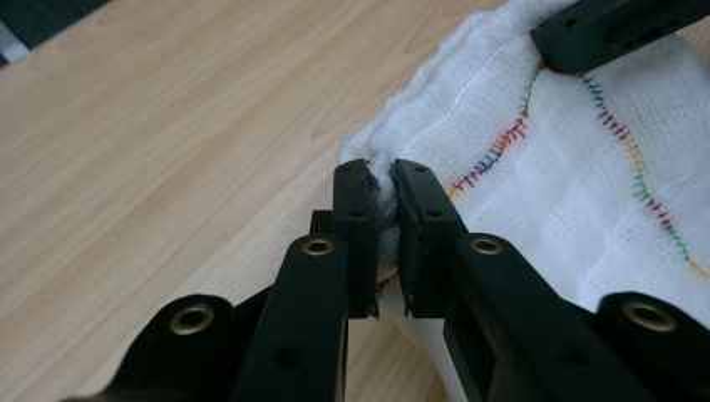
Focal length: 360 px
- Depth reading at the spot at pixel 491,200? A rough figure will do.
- 11 cm
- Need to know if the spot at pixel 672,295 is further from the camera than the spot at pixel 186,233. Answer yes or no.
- no
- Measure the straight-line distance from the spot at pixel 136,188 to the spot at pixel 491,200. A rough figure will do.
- 16 cm
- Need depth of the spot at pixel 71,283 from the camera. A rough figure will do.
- 15 cm
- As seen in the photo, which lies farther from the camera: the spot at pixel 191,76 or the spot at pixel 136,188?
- the spot at pixel 191,76
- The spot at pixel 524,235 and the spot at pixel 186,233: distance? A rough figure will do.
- 14 cm
